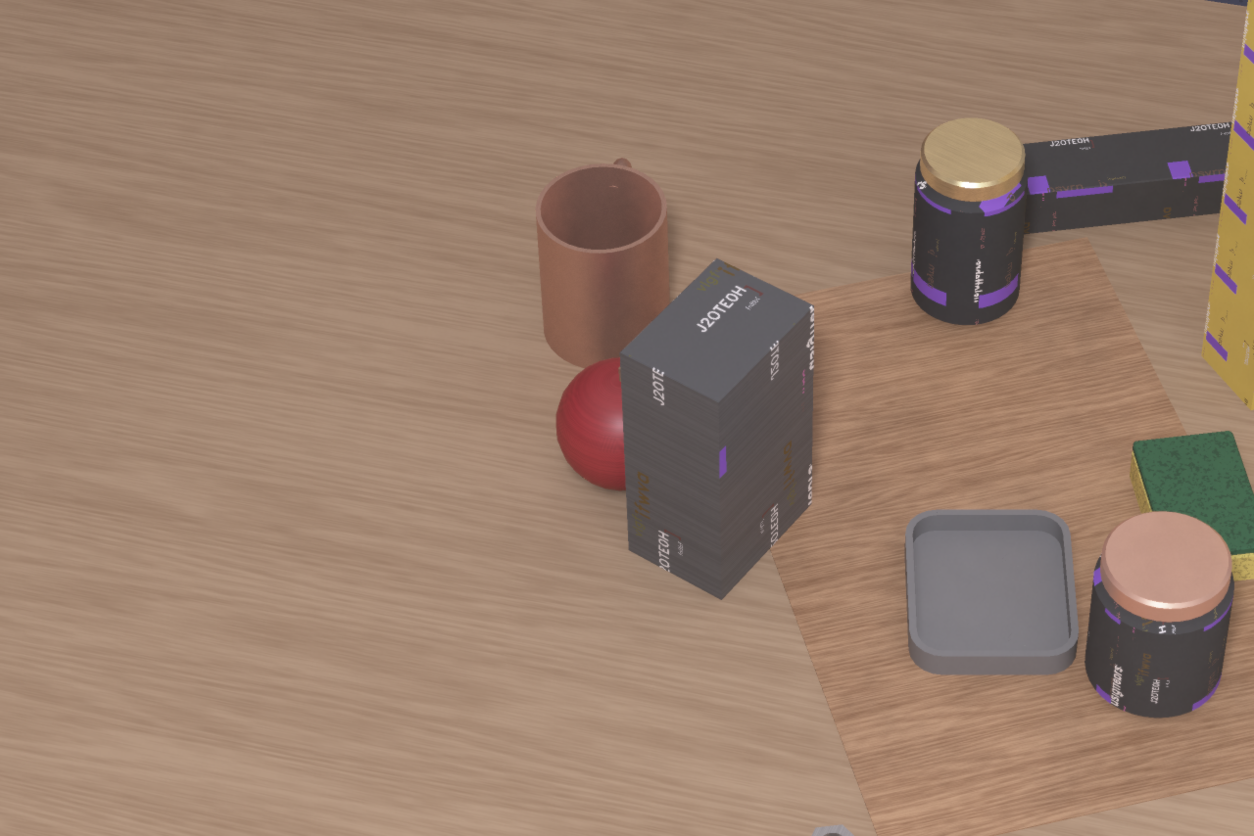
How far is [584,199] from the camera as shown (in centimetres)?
208.3

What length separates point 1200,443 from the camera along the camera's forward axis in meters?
1.99

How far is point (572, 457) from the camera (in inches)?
78.19

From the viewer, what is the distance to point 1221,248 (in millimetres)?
2006

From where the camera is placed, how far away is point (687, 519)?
1.92 metres

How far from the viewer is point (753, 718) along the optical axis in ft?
6.22

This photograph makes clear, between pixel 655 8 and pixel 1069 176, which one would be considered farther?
pixel 655 8

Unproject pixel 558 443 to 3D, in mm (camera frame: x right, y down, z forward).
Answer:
(-40, 15, 2001)

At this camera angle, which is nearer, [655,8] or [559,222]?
[559,222]

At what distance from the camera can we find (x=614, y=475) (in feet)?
6.49

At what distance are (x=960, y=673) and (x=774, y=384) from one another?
195 millimetres

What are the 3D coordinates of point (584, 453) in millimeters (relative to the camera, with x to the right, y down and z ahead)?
(-25, 21, 1976)

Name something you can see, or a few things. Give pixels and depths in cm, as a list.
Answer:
- box (1126,177): 213.9 cm
- jar (1159,615): 182.0 cm

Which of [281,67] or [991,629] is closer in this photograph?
[991,629]

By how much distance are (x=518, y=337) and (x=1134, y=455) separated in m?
0.39

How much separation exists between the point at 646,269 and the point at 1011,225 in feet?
0.73

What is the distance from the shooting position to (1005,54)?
7.479 ft

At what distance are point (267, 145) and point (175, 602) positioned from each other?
396mm
